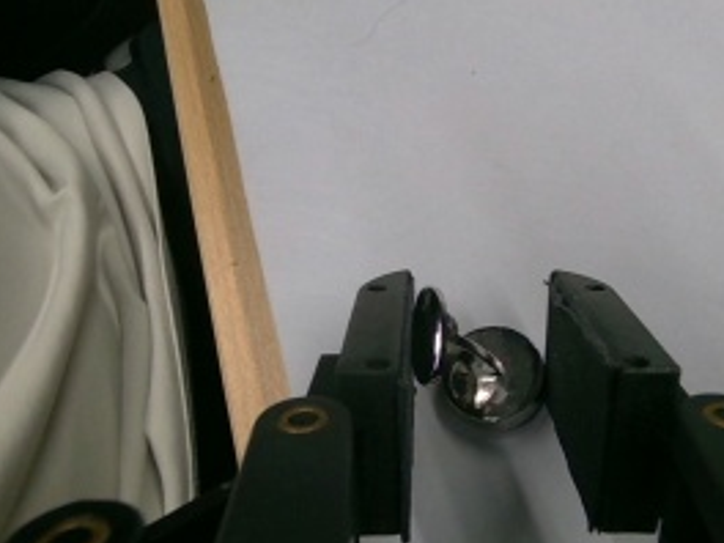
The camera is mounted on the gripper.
Between the spot at (x=135, y=292) and the spot at (x=185, y=481), what's closest to the camera?
a: the spot at (x=135, y=292)
b: the spot at (x=185, y=481)
Answer: b
Where along the depth axis is the spot at (x=171, y=190), counting from the camera?
a: 5.9 inches
b: 8.8 inches
Answer: b
closest to cam between the spot at (x=500, y=464) and the spot at (x=593, y=165)?
a: the spot at (x=593, y=165)
b: the spot at (x=500, y=464)
Answer: b
Camera distance of the spot at (x=590, y=80)?
a: 5.5 inches
b: 3.0 inches
Answer: a
Check: the spot at (x=569, y=26) nearer than 3.2 inches to camera?
a: No
b: Yes
Answer: a
How far would I have to move to get from the spot at (x=593, y=165) to the spot at (x=135, y=292) in a straight line?
a: 12.0 inches
b: 5.7 inches
c: 2.7 inches
Answer: b
